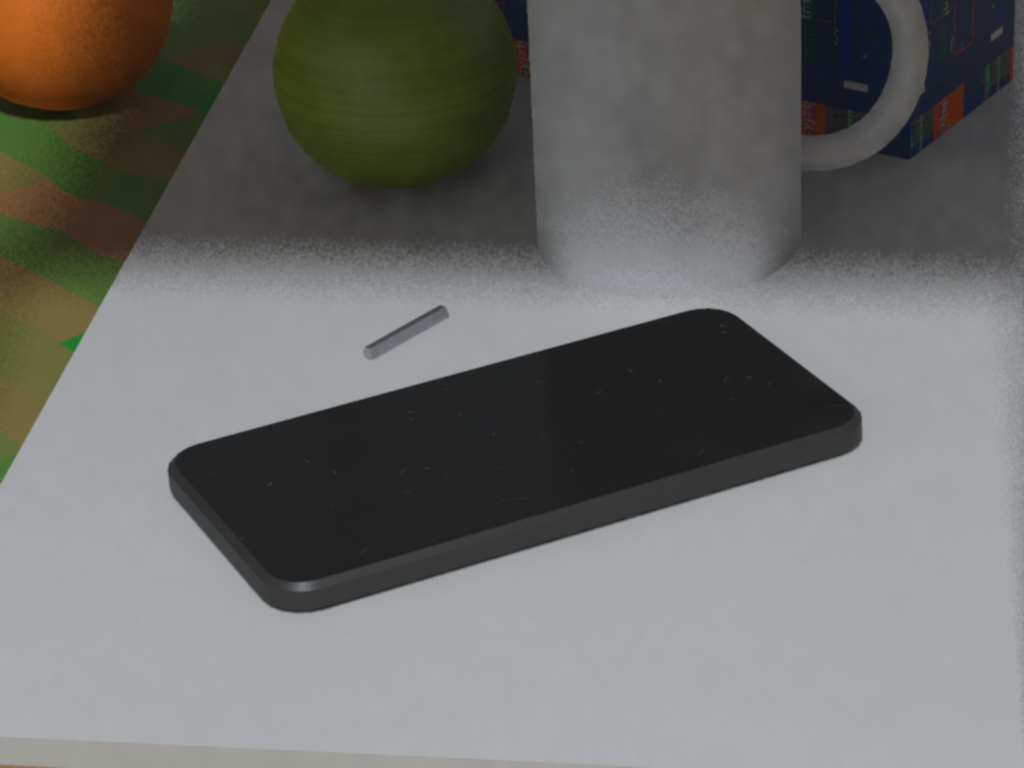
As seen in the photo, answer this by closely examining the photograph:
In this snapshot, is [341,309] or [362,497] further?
[341,309]

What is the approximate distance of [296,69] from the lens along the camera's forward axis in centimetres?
93.9

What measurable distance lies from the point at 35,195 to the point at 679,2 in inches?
9.19

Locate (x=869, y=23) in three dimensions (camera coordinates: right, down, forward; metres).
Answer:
(0.103, -0.104, 0.957)

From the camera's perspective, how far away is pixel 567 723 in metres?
0.72

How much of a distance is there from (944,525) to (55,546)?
0.21 metres

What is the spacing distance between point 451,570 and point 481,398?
0.07 metres

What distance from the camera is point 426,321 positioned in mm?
885

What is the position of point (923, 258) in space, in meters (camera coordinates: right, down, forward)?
(0.113, -0.035, 0.912)

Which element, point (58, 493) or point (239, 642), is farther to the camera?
point (58, 493)

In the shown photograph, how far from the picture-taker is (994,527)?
78.3 cm

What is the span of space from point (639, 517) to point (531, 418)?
0.04 m

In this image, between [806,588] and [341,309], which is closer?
[806,588]

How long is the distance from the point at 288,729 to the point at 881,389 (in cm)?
20.4

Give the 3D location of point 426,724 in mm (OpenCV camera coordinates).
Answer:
(-19, 74, 720)

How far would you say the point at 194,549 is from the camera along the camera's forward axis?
790 mm

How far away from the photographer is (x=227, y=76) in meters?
1.07

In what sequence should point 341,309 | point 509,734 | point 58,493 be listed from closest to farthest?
point 509,734 < point 58,493 < point 341,309

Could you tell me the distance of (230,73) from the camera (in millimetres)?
1051

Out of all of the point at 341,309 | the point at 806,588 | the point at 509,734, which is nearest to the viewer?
the point at 509,734

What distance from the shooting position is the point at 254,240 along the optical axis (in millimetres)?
941

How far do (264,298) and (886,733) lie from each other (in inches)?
10.47

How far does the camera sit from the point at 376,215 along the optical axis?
952 mm
